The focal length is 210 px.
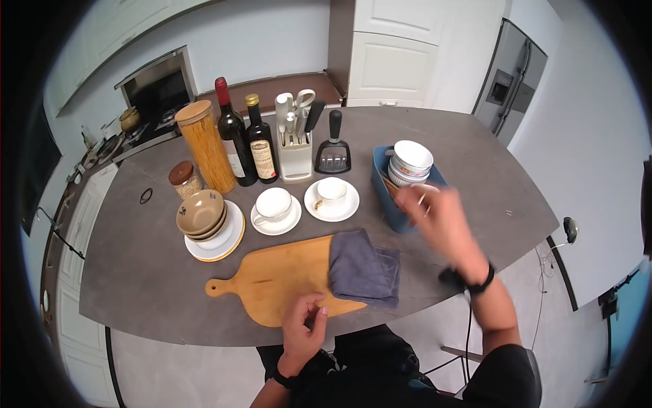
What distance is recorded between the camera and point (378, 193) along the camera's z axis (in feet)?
1.939

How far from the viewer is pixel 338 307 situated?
0.392 metres

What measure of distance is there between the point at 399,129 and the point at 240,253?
772 mm

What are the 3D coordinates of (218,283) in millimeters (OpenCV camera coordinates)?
(-275, 174, 393)

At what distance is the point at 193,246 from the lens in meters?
0.439

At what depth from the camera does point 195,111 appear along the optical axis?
1.207 ft

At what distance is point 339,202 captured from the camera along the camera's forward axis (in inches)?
21.35

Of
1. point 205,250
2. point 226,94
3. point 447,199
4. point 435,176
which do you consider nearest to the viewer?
point 447,199

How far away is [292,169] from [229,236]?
0.251 metres

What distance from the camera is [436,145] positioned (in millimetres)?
780

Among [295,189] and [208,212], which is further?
[295,189]

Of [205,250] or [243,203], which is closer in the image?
[205,250]

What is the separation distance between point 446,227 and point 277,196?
0.379 metres

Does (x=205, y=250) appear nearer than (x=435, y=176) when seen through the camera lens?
Yes

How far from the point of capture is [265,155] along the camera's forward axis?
51.5 cm

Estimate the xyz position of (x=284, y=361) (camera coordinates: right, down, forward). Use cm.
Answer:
(-10.2, 28.4, 30.0)

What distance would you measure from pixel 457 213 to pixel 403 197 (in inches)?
3.46

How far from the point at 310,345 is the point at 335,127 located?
50.2 centimetres

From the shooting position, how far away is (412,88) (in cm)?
127.0

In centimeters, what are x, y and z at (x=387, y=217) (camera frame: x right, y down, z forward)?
(12.5, 2.8, 54.7)

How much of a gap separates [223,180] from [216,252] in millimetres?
221

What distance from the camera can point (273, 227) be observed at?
49.7 centimetres

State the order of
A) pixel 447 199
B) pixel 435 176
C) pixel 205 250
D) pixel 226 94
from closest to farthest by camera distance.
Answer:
pixel 447 199 → pixel 226 94 → pixel 205 250 → pixel 435 176
